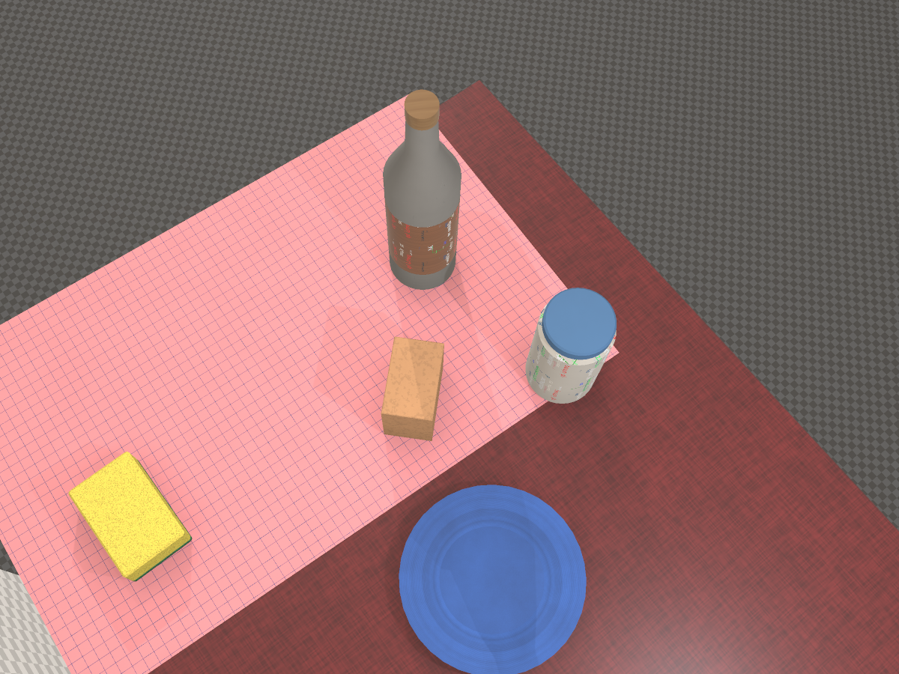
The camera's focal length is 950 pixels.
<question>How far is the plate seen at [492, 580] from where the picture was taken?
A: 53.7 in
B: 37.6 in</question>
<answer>B</answer>
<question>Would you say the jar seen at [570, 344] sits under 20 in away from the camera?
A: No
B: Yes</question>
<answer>A</answer>
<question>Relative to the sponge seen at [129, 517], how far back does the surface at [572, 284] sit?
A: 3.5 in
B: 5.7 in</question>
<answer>B</answer>
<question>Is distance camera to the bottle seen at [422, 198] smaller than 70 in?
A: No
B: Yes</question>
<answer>B</answer>
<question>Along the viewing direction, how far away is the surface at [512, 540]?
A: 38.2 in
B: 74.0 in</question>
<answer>A</answer>
